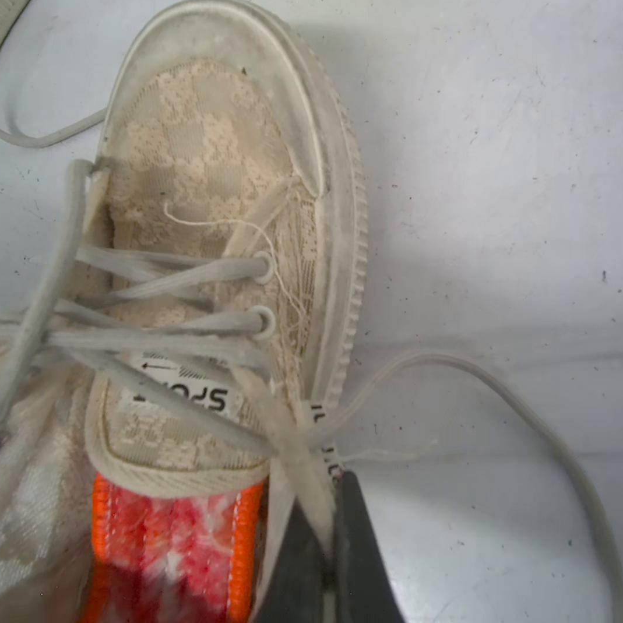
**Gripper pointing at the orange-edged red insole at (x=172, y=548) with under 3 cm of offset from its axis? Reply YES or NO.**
NO.

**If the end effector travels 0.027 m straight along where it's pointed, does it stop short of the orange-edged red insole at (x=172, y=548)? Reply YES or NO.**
NO.

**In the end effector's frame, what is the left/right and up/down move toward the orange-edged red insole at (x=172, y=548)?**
Left 5.1 cm, down 4.1 cm.

